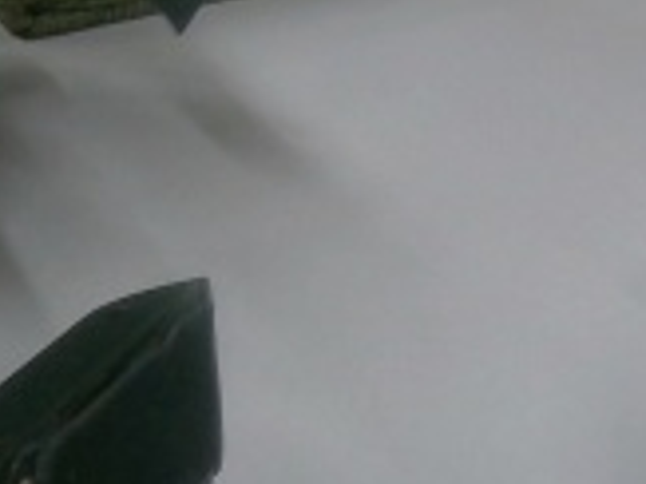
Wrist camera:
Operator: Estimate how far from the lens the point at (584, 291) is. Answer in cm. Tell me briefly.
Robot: The point at (584, 291) sits 24.0 centimetres from the camera.
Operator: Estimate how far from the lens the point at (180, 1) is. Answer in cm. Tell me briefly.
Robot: The point at (180, 1) sits 25.6 centimetres from the camera.
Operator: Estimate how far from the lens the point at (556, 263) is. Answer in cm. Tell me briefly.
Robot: The point at (556, 263) sits 25.1 centimetres from the camera.
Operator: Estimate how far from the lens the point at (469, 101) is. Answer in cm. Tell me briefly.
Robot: The point at (469, 101) sits 33.4 centimetres from the camera.
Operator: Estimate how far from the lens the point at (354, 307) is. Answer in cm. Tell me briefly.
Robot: The point at (354, 307) sits 24.0 centimetres from the camera.
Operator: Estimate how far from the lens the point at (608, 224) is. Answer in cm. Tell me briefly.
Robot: The point at (608, 224) sits 26.6 centimetres from the camera.
